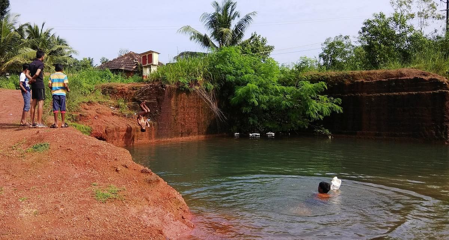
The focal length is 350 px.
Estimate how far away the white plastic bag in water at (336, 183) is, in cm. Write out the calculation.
Opposite edges: (336, 176), (336, 190)
Actual size ≈ 27.1 cm
Size in the image = 190 - 176 = 14 px
Depth = focal length * actual size / size in the image = 350 * 27.1 / 14 = 677.5 cm
